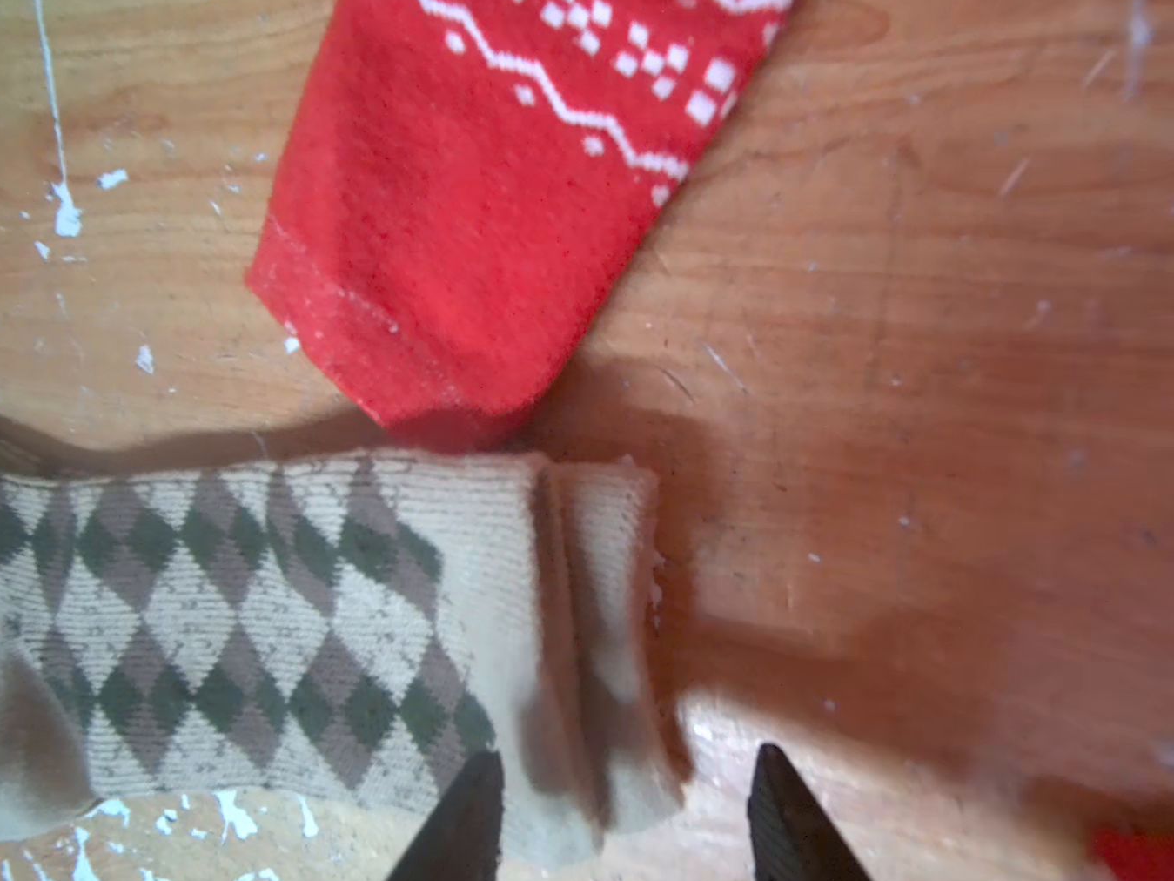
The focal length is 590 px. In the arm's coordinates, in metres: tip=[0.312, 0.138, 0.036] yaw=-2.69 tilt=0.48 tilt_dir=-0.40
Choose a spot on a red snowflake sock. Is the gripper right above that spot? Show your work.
Red snowflake sock: pixel (526, 80)
Spot straight below the gripper: (661, 727)
Error right in the picture ≈ -0.025 m
Error up in the picture ≈ 0.110 m
Picture right, in the arm's axes = (cos(yaw), sin(yaw)) = (cos(-2.69), sin(-2.69)) = (-0.900, -0.436)
Picture up, in the arm's axes = (-sin(yaw), cos(yaw)) = (0.436, -0.900)
Move = error right × picture right + error up × picture up = -0.025 × (-0.900, -0.436) + 0.110 × (0.436, -0.900) = (0.070, -0.088) m
New position = tip + move = (0.312, 0.138) + (0.070, -0.088) = (0.382, 0.050) m
Distance to move = √(0.070² + (-0.088)²) = 0.112 m
Lined up (within 0.02 m)? 0.112 ≥ 0.02, so no
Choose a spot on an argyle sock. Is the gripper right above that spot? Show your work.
Argyle sock: pixel (306, 628)
Spot straight below the gripper: (661, 727)
Error right in the picture ≈ -0.086 m
Error up in the picture ≈ 0.006 m
Picture right, in the arm's axes = (cos(yaw), sin(yaw)) = (cos(-2.69), sin(-2.69)) = (-0.900, -0.436)
Picture up, in the arm's axes = (-sin(yaw), cos(yaw)) = (0.436, -0.900)
Move = error right × picture right + error up × picture up = -0.086 × (-0.900, -0.436) + 0.006 × (0.436, -0.900) = (0.080, 0.032) m
New position = tip + move = (0.312, 0.138) + (0.080, 0.032) = (0.392, 0.170) m
Distance to move = √(0.080² + 0.032²) = 0.086 m
Lined up (within 0.02 m)? 0.086 ≥ 0.02, so no
